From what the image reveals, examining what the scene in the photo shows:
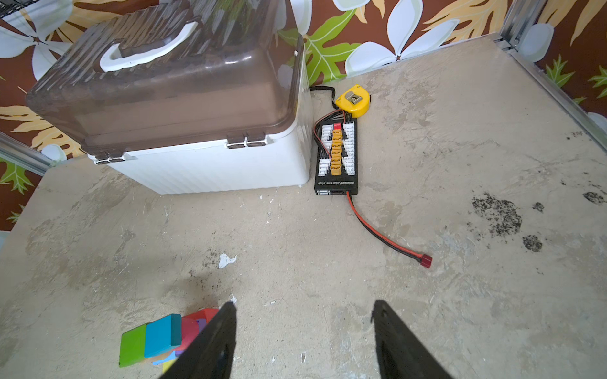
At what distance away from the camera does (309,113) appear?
1.272ft

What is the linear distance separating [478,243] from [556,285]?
0.248 feet

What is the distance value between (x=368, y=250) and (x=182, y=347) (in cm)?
24.6

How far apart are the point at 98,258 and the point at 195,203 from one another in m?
0.205

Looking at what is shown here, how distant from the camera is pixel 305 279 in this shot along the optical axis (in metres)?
0.302

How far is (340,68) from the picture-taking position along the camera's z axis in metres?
0.489

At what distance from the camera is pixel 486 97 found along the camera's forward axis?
1.208 ft

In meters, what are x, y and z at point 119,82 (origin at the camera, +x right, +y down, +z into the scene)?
(-0.192, -0.104, 0.227)

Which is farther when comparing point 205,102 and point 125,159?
point 125,159

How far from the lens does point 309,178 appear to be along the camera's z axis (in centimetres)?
37.6

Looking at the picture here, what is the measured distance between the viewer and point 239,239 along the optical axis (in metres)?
0.354

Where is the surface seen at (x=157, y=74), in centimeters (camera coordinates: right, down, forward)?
(-14.3, -10.6, 21.4)

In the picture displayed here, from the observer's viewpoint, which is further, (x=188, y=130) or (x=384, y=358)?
(x=188, y=130)

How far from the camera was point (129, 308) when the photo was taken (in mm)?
345

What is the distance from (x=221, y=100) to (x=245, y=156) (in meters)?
0.083

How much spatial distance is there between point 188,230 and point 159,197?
0.382 feet

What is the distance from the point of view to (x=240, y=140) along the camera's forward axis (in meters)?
0.258

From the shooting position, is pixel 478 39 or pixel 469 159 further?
pixel 478 39

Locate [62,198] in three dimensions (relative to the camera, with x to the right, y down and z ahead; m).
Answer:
(-0.575, 0.021, 0.518)

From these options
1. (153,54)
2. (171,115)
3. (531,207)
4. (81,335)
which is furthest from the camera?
(81,335)

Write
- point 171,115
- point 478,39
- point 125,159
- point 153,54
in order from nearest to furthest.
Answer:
1. point 153,54
2. point 171,115
3. point 125,159
4. point 478,39

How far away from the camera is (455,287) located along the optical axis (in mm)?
258

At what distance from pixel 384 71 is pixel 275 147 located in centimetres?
32.6
